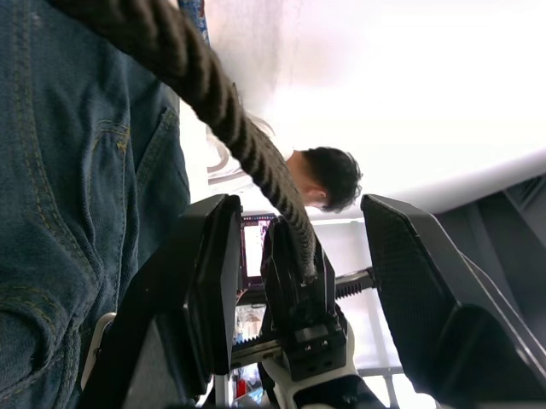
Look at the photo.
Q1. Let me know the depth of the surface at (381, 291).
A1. ~3.4 in

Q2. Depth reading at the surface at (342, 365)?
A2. ~7.8 in

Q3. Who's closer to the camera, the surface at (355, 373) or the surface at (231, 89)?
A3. The surface at (231, 89)

